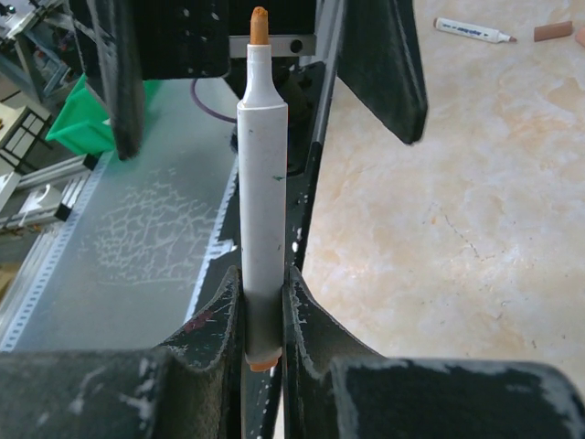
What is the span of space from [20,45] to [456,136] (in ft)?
11.126

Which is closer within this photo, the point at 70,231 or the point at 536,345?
the point at 536,345

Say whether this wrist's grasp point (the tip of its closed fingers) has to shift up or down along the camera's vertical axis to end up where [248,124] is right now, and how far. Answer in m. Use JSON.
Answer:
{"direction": "up", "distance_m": 0.045}

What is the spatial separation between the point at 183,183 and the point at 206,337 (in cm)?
52.5

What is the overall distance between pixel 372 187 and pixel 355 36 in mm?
264

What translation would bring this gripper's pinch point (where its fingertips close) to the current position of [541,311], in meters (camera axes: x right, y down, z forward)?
(0.182, 0.042, 0.129)

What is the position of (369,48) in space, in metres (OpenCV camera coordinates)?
(0.028, -0.062, 0.144)

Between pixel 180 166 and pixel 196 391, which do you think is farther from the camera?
pixel 180 166

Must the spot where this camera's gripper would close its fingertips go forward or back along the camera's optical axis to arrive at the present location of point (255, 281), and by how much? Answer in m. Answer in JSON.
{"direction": "back", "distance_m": 0.034}

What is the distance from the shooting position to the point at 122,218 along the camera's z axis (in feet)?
2.017

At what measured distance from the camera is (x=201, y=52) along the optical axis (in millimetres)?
170

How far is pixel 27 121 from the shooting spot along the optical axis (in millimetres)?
3190

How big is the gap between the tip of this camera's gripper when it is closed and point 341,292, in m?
0.226

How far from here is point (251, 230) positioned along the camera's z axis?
110 millimetres

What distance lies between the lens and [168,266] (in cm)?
49.5

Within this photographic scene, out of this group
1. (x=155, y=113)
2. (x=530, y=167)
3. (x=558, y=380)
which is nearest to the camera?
(x=558, y=380)

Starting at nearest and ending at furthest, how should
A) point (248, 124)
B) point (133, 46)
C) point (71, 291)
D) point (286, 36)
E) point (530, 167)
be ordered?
point (248, 124), point (133, 46), point (286, 36), point (530, 167), point (71, 291)

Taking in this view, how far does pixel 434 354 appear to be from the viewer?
29.7 centimetres

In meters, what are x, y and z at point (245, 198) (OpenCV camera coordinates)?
(-0.013, -0.006, 0.107)

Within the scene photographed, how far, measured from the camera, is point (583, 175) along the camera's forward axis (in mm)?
312

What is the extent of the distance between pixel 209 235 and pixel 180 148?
0.220 metres

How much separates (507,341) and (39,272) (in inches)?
27.53

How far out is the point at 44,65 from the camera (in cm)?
346.2

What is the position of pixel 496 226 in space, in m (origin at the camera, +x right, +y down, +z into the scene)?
(0.166, 0.006, 0.325)

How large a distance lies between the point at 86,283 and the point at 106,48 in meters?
0.542

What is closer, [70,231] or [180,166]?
[180,166]

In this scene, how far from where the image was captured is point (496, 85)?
0.400 m
